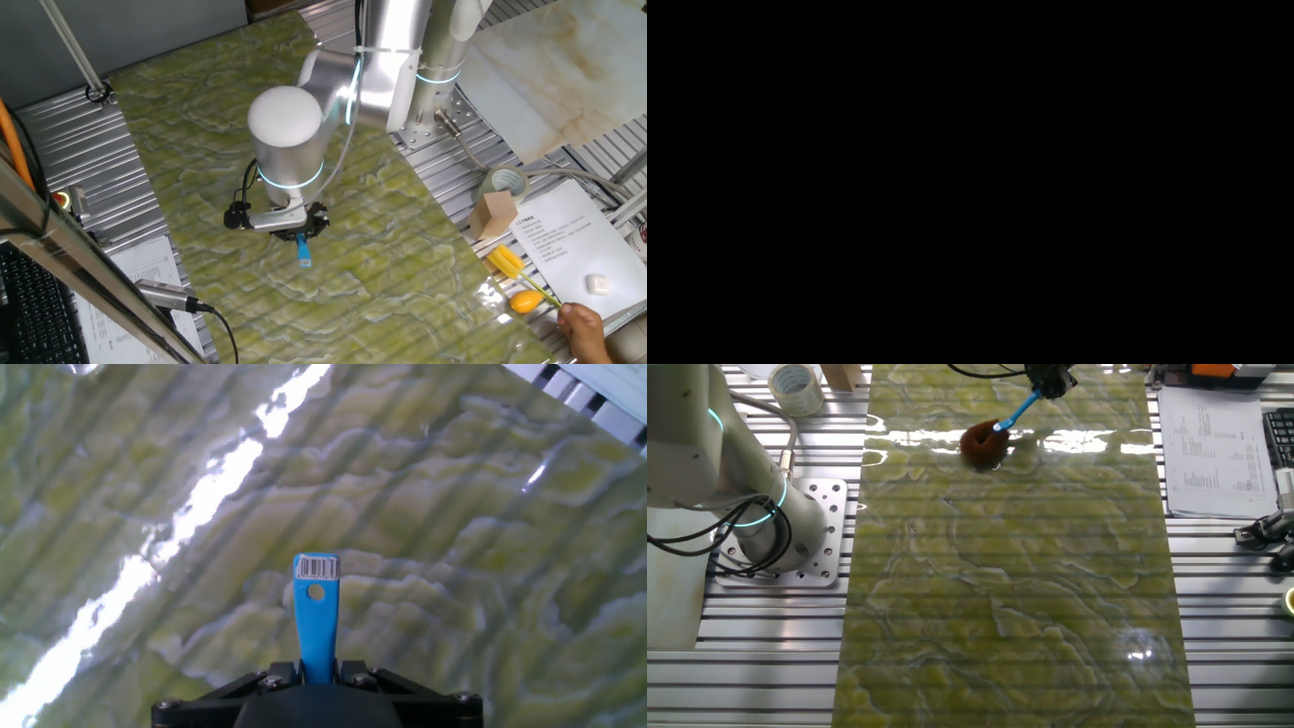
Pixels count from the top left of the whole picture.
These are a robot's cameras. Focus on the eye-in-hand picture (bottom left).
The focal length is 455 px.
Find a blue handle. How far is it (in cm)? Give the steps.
Pixel: (315, 612)
Edges: (295, 618), (336, 618)
Size in pixels = 336 - 295 = 41 px
Real size ≈ 1.4 cm
Distance = focal length * real size / size in pixels = 455 * 1.4 / 41 = 15.5 cm
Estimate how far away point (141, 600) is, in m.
0.368
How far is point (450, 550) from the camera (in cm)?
33.3
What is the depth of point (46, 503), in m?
0.392
